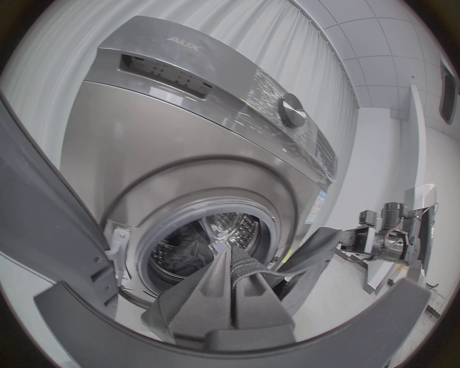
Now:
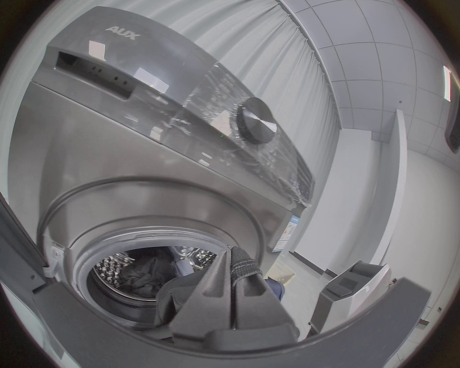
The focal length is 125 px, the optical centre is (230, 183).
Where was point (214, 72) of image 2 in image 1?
[259, 77]
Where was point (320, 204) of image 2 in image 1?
[343, 187]
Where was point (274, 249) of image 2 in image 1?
[305, 221]
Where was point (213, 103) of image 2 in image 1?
[262, 100]
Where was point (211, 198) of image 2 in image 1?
[262, 172]
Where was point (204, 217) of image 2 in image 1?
[256, 187]
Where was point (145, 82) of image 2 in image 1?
[218, 86]
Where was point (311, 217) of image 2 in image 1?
[335, 201]
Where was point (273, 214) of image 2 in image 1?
[305, 186]
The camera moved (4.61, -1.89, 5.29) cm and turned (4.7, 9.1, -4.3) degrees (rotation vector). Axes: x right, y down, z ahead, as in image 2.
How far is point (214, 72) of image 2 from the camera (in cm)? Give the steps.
In image 1: (259, 77)
Lens distortion: too large to triangulate
Depth by eye ≈ 11.1 cm
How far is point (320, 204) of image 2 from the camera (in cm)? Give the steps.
In image 1: (343, 187)
Lens distortion: too large to triangulate
Depth by eye ≈ 201.0 cm
